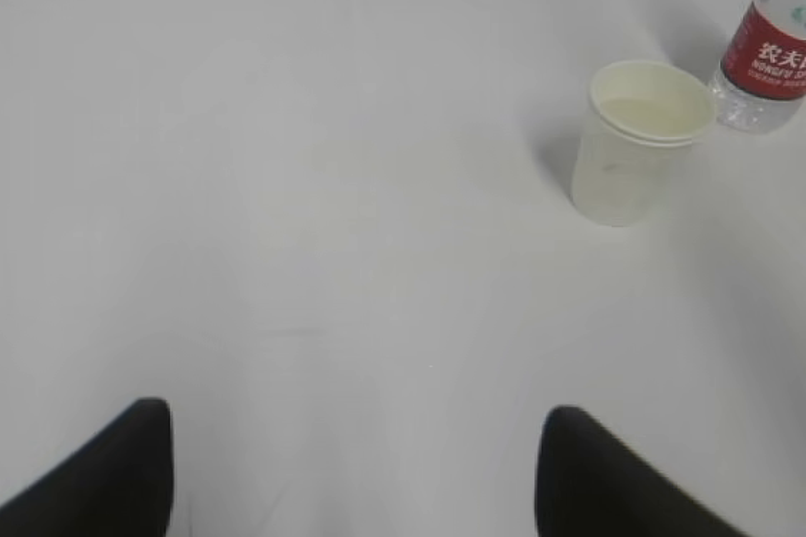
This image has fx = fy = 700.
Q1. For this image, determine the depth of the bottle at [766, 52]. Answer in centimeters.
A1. 46.1 cm or so.

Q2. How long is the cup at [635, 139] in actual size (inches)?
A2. That's around 4.0 in.

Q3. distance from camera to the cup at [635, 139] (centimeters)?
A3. Around 39.6 cm.

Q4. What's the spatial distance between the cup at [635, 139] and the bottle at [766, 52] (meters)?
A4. Approximately 0.145 m.

